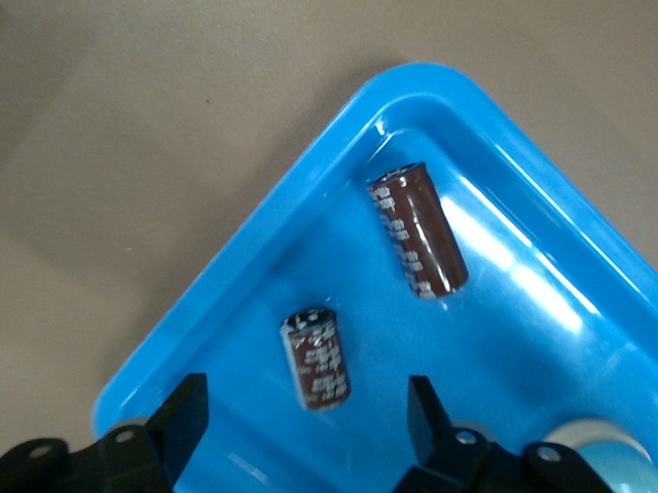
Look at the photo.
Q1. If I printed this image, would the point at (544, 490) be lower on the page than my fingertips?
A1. yes

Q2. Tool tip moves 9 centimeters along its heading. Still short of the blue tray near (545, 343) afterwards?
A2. no

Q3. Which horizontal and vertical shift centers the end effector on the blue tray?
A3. right: 13.0 centimeters; up: 0.5 centimeters

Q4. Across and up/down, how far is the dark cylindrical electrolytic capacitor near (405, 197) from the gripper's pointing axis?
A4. right: 4.3 centimeters; up: 8.4 centimeters

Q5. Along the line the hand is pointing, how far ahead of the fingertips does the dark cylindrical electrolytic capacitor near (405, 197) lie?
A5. 1.9 centimeters

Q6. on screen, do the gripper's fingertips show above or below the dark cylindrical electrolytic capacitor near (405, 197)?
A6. below

